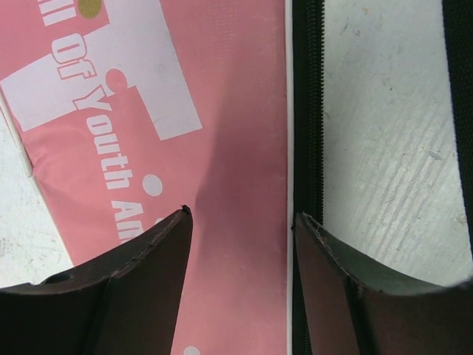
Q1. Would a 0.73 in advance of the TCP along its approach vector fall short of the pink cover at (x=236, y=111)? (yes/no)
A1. yes

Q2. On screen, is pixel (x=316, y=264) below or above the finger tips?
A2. below

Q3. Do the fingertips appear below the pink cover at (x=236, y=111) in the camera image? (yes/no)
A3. yes

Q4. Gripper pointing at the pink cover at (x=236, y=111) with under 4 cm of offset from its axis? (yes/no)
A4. yes

